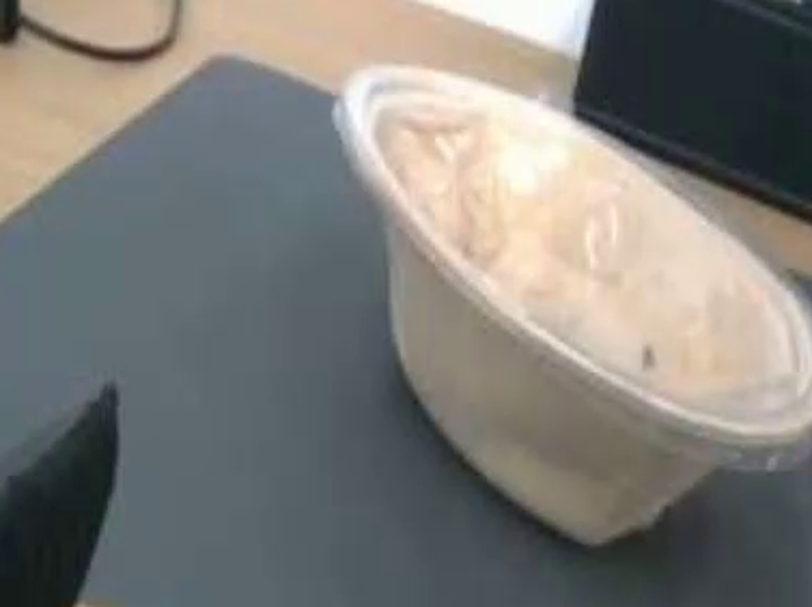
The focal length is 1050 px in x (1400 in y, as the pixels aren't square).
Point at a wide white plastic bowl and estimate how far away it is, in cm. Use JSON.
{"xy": [582, 444], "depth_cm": 31.1}
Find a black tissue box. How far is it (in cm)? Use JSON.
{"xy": [761, 89], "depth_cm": 66.3}
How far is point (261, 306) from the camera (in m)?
0.407
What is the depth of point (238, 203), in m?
0.465
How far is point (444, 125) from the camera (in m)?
0.423
